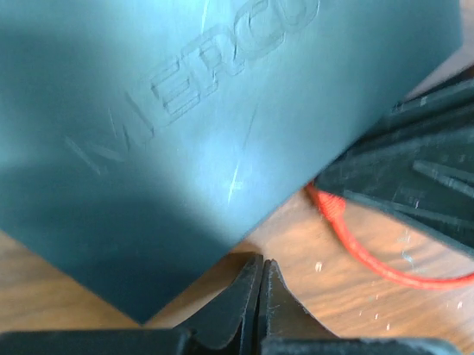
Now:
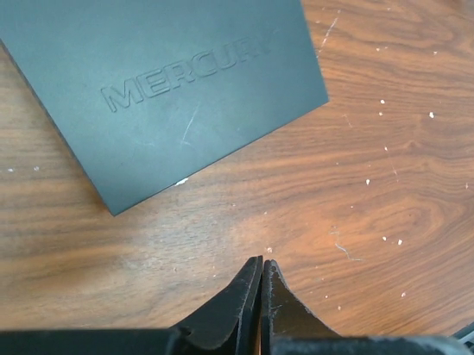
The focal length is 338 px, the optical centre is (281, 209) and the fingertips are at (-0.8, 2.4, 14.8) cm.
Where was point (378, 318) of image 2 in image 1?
[427, 331]
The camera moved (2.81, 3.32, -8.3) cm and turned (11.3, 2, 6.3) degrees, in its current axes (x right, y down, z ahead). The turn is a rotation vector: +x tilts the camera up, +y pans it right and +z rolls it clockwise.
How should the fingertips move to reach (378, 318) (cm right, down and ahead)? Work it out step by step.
Match in image 1: (427, 331)
Lens distortion: small
Corrected for the turn = (427, 331) rotated by (-11.3, -2, -6.3) degrees = (443, 392)
Shift in y = 392 - 318 = 74 px
Pixels from centre = 392 - 209 = 183 px
Depth = (focal length * move down - pixels from centre * move ahead) / shift = (338 * 3.32 - 183 * (-8.3)) / 74 = (1122.16 - (-1518.9)) / 74 = 2641.06 / 74 = 35.7 cm
Right of the camera = (x - centre x) * depth / focal length = (378 - 281) * 35.7 / 338 = 10.2 cm
Down from the camera = (y - centre y) * depth / focal length = (318 - 209) * 35.7 / 338 = 11.5 cm
From the fingertips = (right, down, depth) - fingertips = (10.2, 11.5, 35.7) - (-0.8, 2.4, 14.8) = (11.0, 9.1, 20.9) cm
Would closing now pinch that exact spot? no
